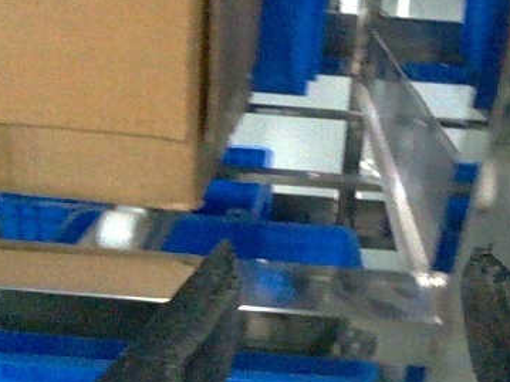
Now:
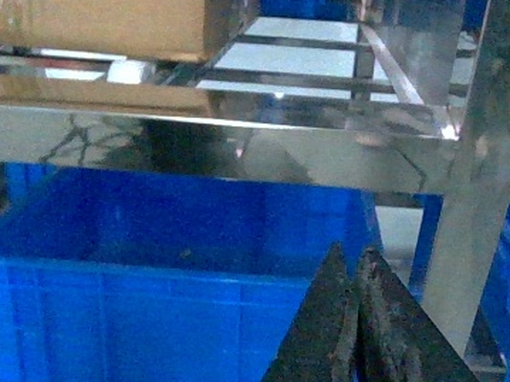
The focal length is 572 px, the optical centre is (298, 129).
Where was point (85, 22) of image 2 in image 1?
[76, 175]
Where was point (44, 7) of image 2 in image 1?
[35, 161]
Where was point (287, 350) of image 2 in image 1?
on the gripper
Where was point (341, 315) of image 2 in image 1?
on the gripper
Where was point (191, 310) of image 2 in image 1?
out of view
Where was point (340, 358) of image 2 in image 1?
on the gripper
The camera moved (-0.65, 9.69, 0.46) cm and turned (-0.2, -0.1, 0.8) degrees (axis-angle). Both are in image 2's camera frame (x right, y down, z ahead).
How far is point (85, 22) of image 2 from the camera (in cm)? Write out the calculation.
Match in image 1: (76, 175)
Lens distortion: small
With the camera's turn undone = (76, 175) rotated by (0.2, 0.1, -0.8) degrees = (78, 176)
Disparity in y = 176 - 22 = 154 px
Pixels from centre = 176 - 129 = 47 px
Depth = (focal length · move down - pixels from centre · move ahead) / disparity = (572 · 9.69 - 47 · 0.46) / 154 = (5542.68 - 21.62) / 154 = 5521.06 / 154 = 35.9 cm
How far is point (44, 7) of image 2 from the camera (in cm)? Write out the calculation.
Match in image 1: (35, 161)
Lens distortion: small
With the camera's turn undone = (35, 161) rotated by (0.2, 0.1, -0.8) degrees = (37, 163)
Disparity in y = 163 - 7 = 156 px
Pixels from centre = 163 - 129 = 34 px
Depth = (focal length · move down - pixels from centre · move ahead) / disparity = (572 · 9.69 - 34 · 0.46) / 156 = (5542.68 - 15.64) / 156 = 5527.04 / 156 = 35.4 cm
